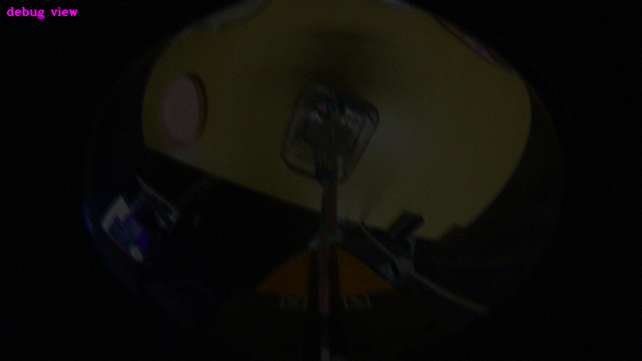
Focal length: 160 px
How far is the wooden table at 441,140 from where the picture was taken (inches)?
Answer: 7.6in
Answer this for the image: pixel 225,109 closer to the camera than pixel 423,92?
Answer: no
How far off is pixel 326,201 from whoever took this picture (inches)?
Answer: 5.4in
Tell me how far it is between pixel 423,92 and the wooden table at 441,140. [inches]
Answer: 3.5in
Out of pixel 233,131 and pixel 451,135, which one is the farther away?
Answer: pixel 233,131
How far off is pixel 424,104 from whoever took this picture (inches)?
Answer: 6.6in
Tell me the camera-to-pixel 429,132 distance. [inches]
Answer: 7.6in
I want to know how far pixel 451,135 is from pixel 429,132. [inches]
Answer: 1.6in
